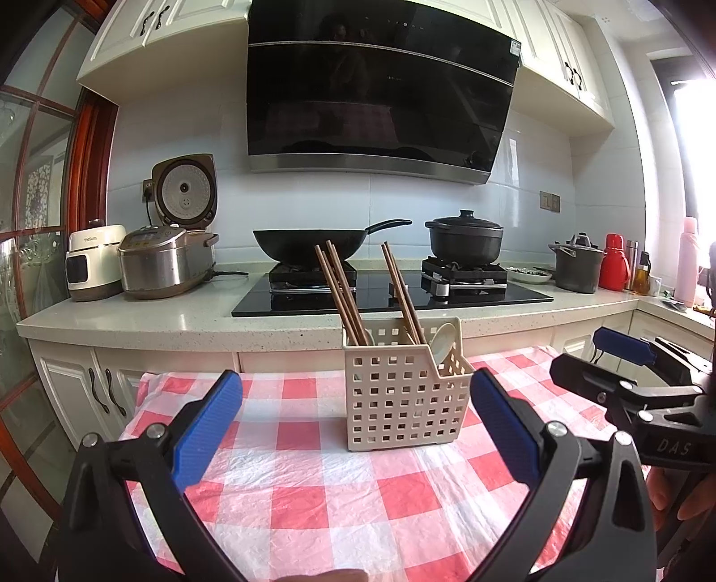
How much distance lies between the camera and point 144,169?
0.810m

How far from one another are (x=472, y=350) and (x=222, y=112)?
116.8 centimetres

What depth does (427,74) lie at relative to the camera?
2.174 feet

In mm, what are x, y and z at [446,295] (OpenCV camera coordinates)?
(204, 2, 609)

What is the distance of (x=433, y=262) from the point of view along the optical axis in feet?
2.764

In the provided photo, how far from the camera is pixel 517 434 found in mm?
71

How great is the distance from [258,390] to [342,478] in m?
0.228

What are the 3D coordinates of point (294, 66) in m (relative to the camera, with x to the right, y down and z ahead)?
(-0.187, -0.688, 0.605)

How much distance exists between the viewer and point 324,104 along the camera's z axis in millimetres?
716

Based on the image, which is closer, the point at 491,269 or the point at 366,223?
the point at 491,269

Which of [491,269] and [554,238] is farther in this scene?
[554,238]

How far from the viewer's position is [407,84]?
2.261 feet

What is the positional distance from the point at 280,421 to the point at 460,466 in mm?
248

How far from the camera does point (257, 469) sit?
260mm

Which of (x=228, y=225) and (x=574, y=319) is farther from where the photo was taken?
(x=228, y=225)

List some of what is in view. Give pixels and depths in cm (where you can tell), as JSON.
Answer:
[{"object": "wok", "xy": [309, 241]}, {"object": "black hob", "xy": [389, 297]}, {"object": "red-and-white checked tablecloth", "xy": [313, 492], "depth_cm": 23.6}, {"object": "rice cooker", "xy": [167, 257], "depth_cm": 58.9}, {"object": "lidded black pot", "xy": [465, 239], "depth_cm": 71.3}]

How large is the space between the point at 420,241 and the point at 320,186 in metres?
0.453

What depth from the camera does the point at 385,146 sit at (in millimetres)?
847
